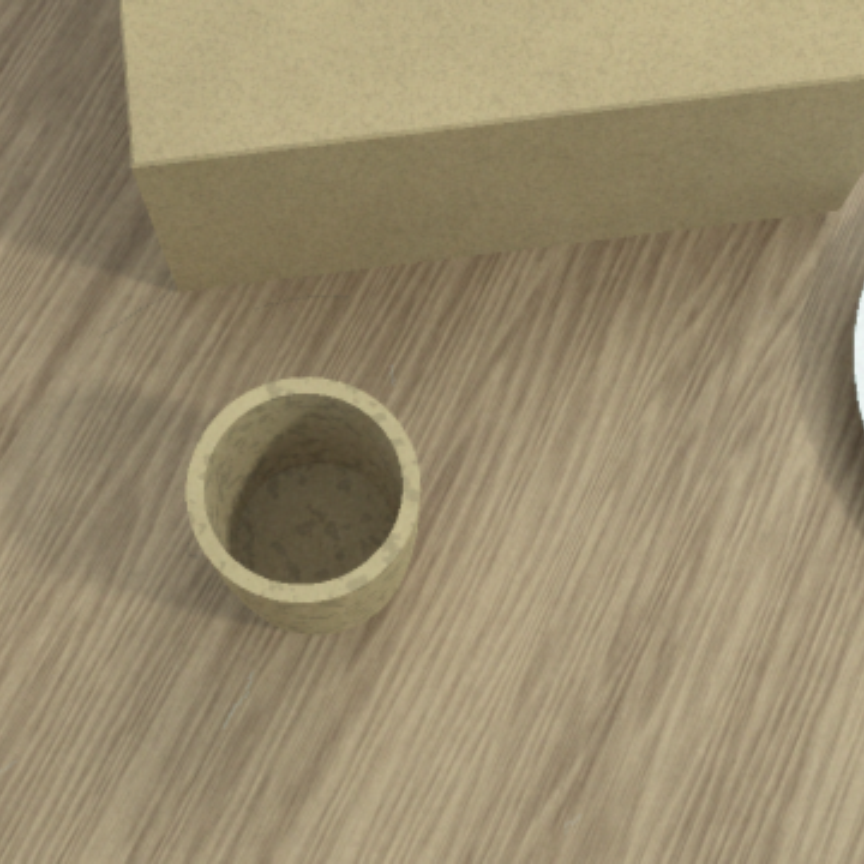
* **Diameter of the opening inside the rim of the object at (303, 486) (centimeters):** 4.2 cm
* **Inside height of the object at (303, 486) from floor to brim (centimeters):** 4.5 cm
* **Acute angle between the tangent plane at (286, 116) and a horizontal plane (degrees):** 0 degrees
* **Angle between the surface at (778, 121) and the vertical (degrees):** 0 degrees
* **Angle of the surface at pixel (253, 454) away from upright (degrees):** 2 degrees
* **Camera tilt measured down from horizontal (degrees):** 71 degrees
